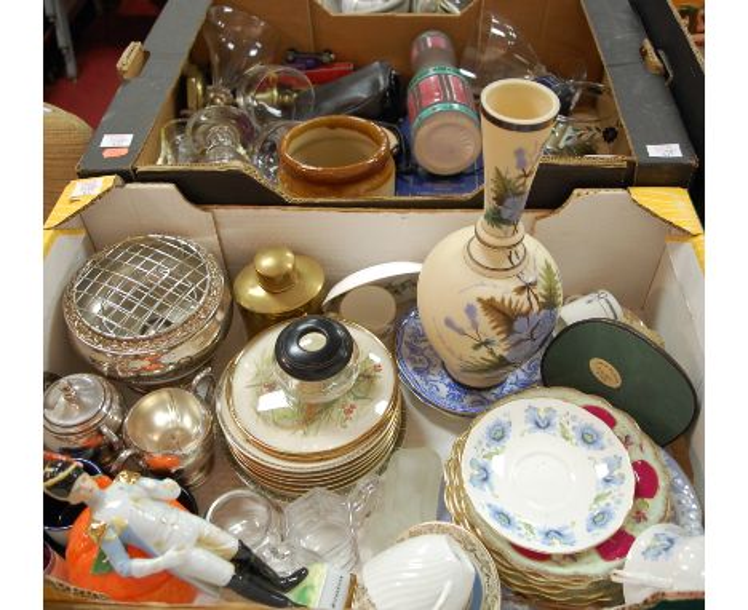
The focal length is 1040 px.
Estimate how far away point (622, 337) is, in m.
0.974
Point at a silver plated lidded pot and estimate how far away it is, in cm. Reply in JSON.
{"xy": [149, 310], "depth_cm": 102.3}
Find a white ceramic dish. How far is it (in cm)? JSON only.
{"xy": [547, 475], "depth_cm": 94.7}
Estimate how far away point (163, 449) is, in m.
0.968
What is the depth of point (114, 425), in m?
0.970
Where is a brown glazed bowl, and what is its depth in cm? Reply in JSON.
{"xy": [336, 158], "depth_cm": 114.7}
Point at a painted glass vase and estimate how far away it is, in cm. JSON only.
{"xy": [497, 254], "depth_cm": 92.2}
